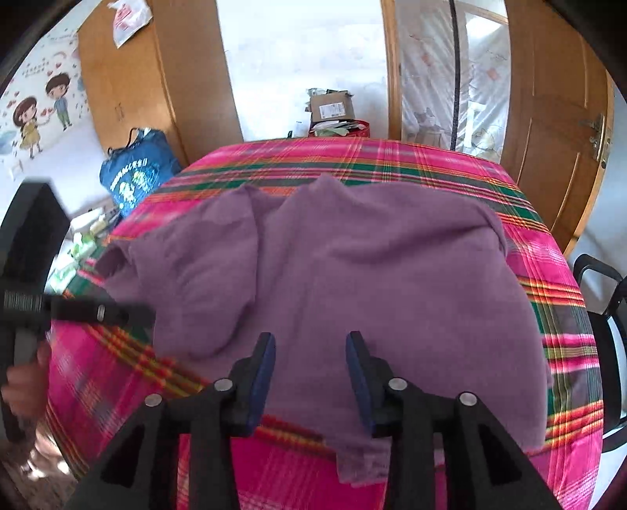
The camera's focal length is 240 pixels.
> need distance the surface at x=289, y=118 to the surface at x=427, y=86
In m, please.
1.08 m
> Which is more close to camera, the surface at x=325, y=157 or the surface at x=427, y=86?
The surface at x=325, y=157
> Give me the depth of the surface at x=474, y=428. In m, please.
0.06 m
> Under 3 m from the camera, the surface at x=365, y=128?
Yep
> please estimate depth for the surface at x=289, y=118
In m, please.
1.41 m
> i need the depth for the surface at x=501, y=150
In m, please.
1.33 m
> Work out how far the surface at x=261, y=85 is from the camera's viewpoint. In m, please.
1.26 m
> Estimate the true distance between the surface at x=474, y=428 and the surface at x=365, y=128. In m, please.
1.44 m
